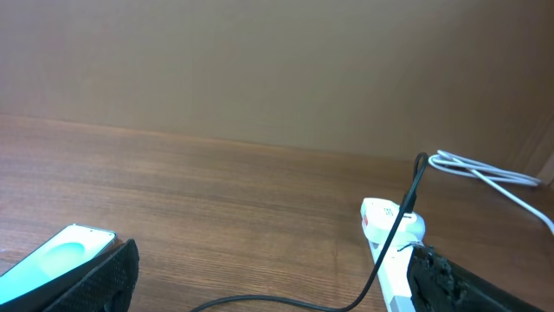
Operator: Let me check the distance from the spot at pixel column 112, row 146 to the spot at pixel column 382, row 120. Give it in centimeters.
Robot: I'd say 56.0 cm.
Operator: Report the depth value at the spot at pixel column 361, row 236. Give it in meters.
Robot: Looks like 0.388 m.
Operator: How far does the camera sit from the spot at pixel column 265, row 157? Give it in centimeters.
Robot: I'd estimate 57.9 cm.
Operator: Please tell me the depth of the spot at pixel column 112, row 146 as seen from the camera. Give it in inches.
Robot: It's 22.1 in away.
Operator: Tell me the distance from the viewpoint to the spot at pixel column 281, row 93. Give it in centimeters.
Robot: The spot at pixel column 281, row 93 sits about 59.2 cm away.
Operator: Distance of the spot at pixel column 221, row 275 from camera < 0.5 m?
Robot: Yep.
